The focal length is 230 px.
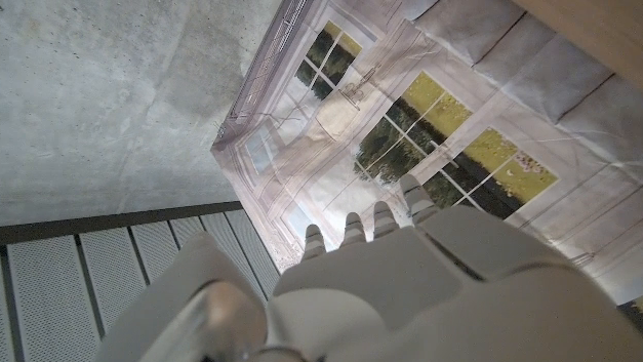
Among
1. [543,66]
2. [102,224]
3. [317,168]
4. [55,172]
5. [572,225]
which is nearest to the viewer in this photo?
[572,225]

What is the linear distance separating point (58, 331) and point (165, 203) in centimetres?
67.4

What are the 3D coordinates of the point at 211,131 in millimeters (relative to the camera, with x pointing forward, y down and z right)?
(1176, -234, -571)

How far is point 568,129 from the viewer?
439 millimetres

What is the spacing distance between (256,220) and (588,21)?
88.5 cm

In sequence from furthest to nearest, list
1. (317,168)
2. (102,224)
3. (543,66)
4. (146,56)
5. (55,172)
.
(102,224) > (55,172) > (146,56) > (317,168) > (543,66)

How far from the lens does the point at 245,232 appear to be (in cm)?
171.3

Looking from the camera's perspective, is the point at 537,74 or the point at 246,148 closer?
the point at 537,74

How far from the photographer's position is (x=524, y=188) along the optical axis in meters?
0.454

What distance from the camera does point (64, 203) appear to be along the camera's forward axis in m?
0.968

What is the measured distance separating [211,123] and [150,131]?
262mm

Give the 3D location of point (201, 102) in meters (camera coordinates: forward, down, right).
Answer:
(1.020, -0.325, -0.540)

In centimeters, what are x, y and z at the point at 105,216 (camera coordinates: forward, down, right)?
(113.5, 17.0, -110.9)

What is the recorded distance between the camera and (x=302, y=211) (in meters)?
0.692

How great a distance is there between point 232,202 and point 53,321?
1072mm

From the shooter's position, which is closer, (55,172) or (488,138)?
(488,138)

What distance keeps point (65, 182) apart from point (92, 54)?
54.8 centimetres

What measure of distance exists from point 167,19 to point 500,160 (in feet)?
3.287

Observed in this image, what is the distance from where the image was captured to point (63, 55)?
0.646 meters

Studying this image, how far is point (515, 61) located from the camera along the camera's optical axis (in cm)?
48.9

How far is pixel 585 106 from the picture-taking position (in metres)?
0.433

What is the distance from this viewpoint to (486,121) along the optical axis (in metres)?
0.506

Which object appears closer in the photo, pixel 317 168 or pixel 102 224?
pixel 317 168
